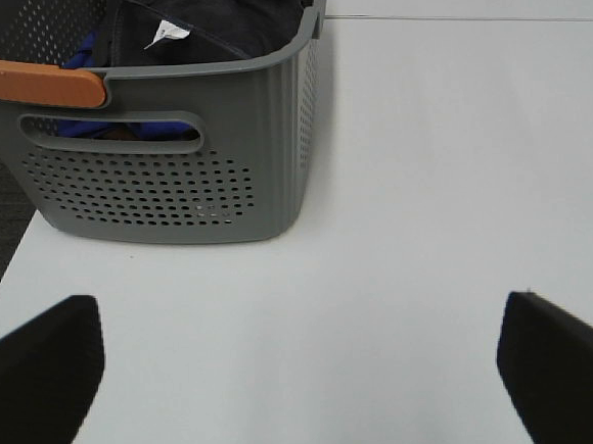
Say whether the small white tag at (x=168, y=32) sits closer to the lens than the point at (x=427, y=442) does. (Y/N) N.
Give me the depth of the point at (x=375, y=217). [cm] 46.7 cm.
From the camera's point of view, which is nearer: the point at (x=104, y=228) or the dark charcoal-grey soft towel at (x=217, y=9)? The point at (x=104, y=228).
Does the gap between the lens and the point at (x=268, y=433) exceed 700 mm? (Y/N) N.
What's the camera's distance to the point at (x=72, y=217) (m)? 0.429 m.
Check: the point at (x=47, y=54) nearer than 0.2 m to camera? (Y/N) N.
